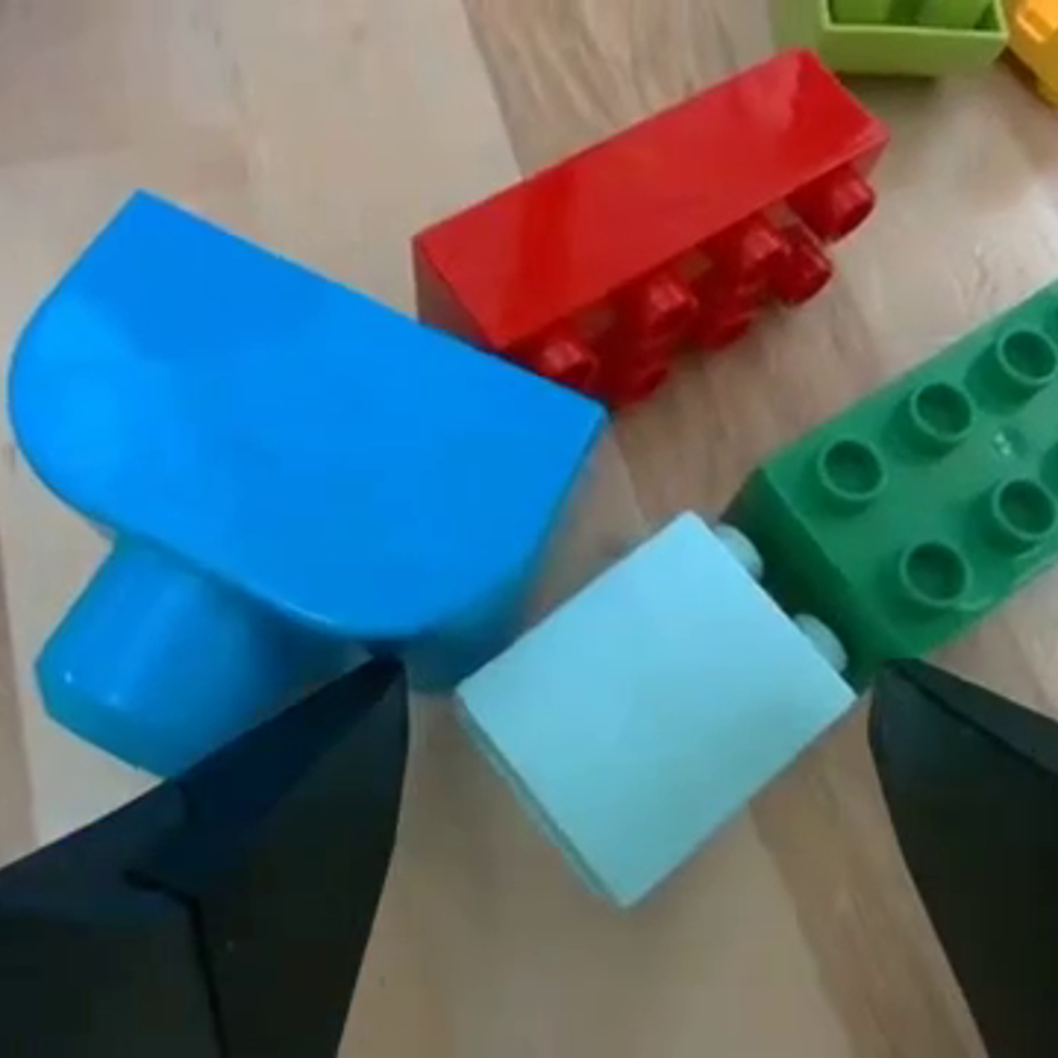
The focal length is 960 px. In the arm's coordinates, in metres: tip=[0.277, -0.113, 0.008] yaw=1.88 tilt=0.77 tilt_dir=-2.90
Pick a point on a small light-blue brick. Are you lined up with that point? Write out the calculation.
Small light-blue brick: pixel (650, 721)
Spot straight below the gripper: (653, 707)
Error right in the picture: about 0.000 m
Error up in the picture: about -0.001 m
Picture right, in the arm's axes = (cos(yaw), sin(yaw)) = (cos(1.88), sin(1.88)) = (-0.304, 0.953)
Picture up, in the arm's axes = (-sin(yaw), cos(yaw)) = (-0.953, -0.304)
Move = error right * picture right + error up * picture up = 0.000 * (-0.304, 0.953) + (-0.001) * (-0.953, -0.304) = (0.001, 0.000) m
Goal = tip + move = (0.277, -0.113) + (0.001, 0.000) = (0.278, -0.113) m
Distance to move = sqrt(0.001^2 + 0.000^2) = 0.001 m
Lined up (within 0.02 m)? 0.001 < 0.02, so yes
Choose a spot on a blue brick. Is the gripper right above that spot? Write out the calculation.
Blue brick: pixel (283, 486)
Spot straight below the gripper: (653, 707)
Error right in the picture: about -0.041 m
Error up in the picture: about 0.019 m
Picture right, in the arm's axes = (cos(yaw), sin(yaw)) = (cos(1.88), sin(1.88)) = (-0.304, 0.953)
Picture up, in the arm's axes = (-sin(yaw), cos(yaw)) = (-0.953, -0.304)
Move = error right * picture right + error up * picture up = -0.041 * (-0.304, 0.953) + 0.019 * (-0.953, -0.304) = (-0.006, -0.045) m
Goal = tip + move = (0.277, -0.113) + (-0.006, -0.045) = (0.271, -0.158) m
Distance to move = sqrt((-0.006)^2 + (-0.045)^2) = 0.045 m
Lined up (within 0.02 m)? 0.045 >= 0.02, so no
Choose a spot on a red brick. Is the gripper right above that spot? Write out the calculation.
Red brick: pixel (650, 218)
Spot straight below the gripper: (653, 707)
Error right in the picture: about 0.000 m
Error up in the picture: about 0.058 m
Picture right, in the arm's axes = (cos(yaw), sin(yaw)) = (cos(1.88), sin(1.88)) = (-0.304, 0.953)
Picture up, in the arm's axes = (-sin(yaw), cos(yaw)) = (-0.953, -0.304)
Move = error right * picture right + error up * picture up = 0.000 * (-0.304, 0.953) + 0.058 * (-0.953, -0.304) = (-0.055, -0.018) m
Goal = tip + move = (0.277, -0.113) + (-0.055, -0.018) = (0.222, -0.131) m
Distance to move = sqrt((-0.055)^2 + (-0.018)^2) = 0.058 m
Lined up (within 0.02 m)? 0.058 >= 0.02, so no
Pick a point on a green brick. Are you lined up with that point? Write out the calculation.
Green brick: pixel (988, 454)
Spot straight below the gripper: (653, 707)
Error right in the picture: about 0.045 m
Error up in the picture: about 0.034 m
Picture right, in the arm's axes = (cos(yaw), sin(yaw)) = (cos(1.88), sin(1.88)) = (-0.304, 0.953)
Picture up, in the arm's axes = (-sin(yaw), cos(yaw)) = (-0.953, -0.304)
Move = error right * picture right + error up * picture up = 0.045 * (-0.304, 0.953) + 0.034 * (-0.953, -0.304) = (-0.046, 0.033) m
Goal = tip + move = (0.277, -0.113) + (-0.046, 0.033) = (0.231, -0.080) m
Distance to move = sqrt((-0.046)^2 + 0.033^2) = 0.057 m
Lined up (within 0.02 m)? 0.057 >= 0.02, so no
